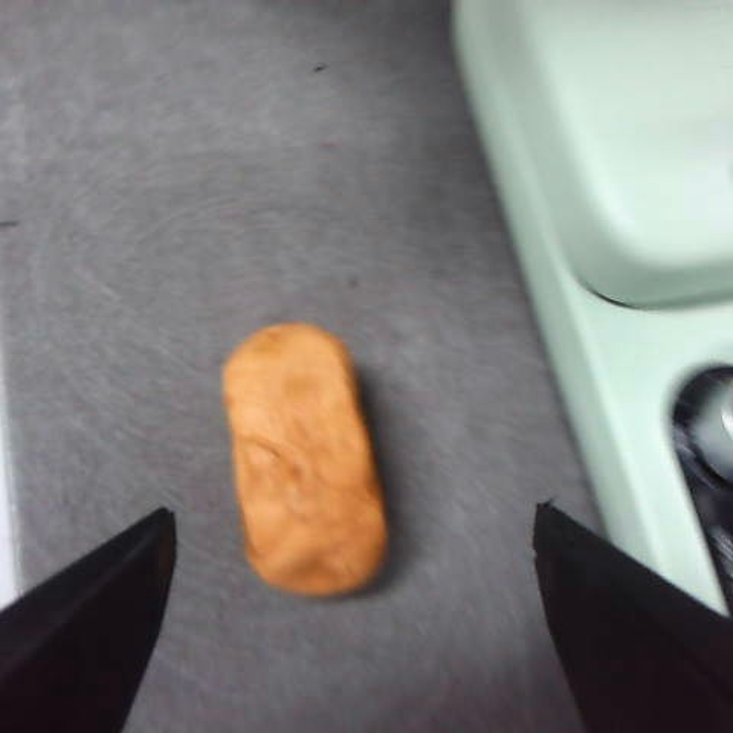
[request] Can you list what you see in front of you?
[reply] An orange-brown oblong object on a grey surface, a pale green molded item with a dark round part, and two dark gripper fingers.
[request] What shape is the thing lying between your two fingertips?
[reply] Oblong with rounded ends
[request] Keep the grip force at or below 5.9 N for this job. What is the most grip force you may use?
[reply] 5.9 N
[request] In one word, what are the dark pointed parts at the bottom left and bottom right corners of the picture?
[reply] Fingers
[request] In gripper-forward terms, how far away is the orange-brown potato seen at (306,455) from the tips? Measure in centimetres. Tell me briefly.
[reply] 9.6 cm forward.
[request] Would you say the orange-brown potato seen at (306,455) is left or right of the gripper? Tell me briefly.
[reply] Left, I think.
